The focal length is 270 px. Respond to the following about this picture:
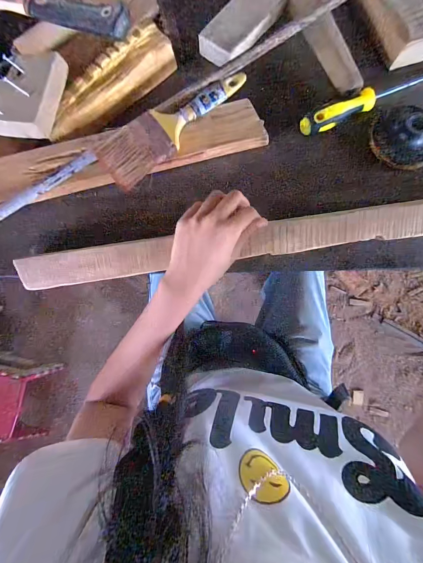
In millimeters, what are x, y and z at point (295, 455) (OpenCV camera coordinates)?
(68, 140, 220)

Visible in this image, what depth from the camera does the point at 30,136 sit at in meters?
0.367

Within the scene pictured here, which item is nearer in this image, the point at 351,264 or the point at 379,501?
the point at 379,501

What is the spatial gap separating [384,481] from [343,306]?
0.944m

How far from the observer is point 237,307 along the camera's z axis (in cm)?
108.5

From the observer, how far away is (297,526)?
0.172m

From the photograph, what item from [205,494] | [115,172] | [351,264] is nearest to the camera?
[205,494]

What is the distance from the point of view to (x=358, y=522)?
18.6 cm

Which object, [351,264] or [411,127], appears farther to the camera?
[351,264]

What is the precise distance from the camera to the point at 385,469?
0.217 m

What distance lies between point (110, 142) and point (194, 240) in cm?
16.9

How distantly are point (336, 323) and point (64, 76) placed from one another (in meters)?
1.072

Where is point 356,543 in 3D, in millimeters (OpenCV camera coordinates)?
(91, 165, 172)

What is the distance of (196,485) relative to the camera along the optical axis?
184mm

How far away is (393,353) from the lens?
40.76 inches

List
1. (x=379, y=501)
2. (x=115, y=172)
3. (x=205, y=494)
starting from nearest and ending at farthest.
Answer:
(x=205, y=494), (x=379, y=501), (x=115, y=172)

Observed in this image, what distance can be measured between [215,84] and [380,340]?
3.501ft

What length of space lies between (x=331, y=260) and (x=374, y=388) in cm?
69.9

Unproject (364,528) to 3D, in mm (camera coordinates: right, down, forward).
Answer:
(102, 166, 183)

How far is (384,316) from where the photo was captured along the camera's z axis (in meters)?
1.065

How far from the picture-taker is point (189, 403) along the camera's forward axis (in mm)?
250

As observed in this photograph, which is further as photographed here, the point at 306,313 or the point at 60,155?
the point at 306,313

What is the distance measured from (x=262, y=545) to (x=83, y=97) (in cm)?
48.7
